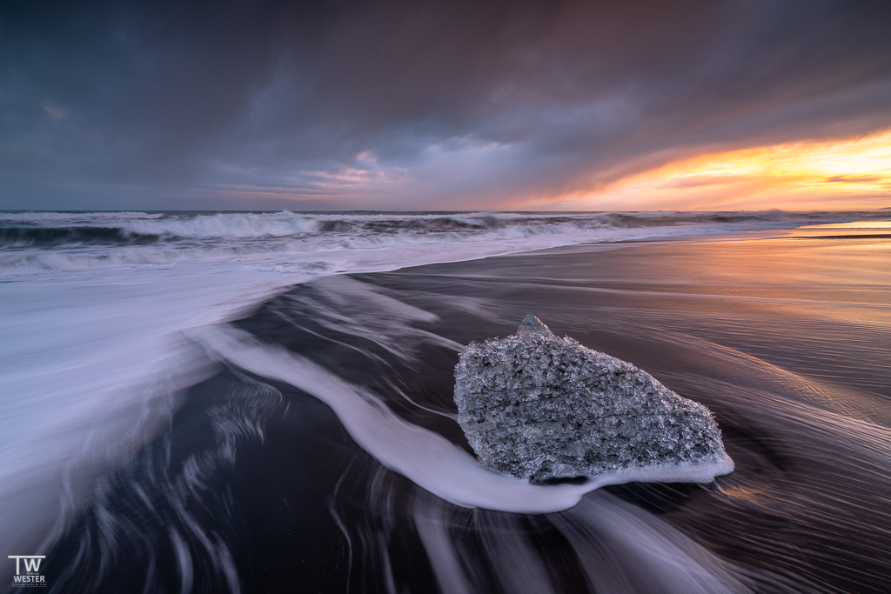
Would the ice chunk be more than 2 m from the camera in this shot? Answer yes or no. no
What depth would a depth sensor at the camera report for the spot at pixel x=36, y=504? Give it in m. 0.990
Roughly how far is the spot at pixel x=662, y=504 from the ice chunk at x=578, y=412 in the actual scene? Give it in m. 0.249
Please tell me the depth of the spot at pixel x=691, y=444 as seen from the camera. Give it in m. 0.957
Is the gap between the camera and the spot at pixel x=662, y=504 smaller than 0.7 m? Answer yes or no. no
Camera-to-spot at pixel x=504, y=473 range? Give it in m. 0.982
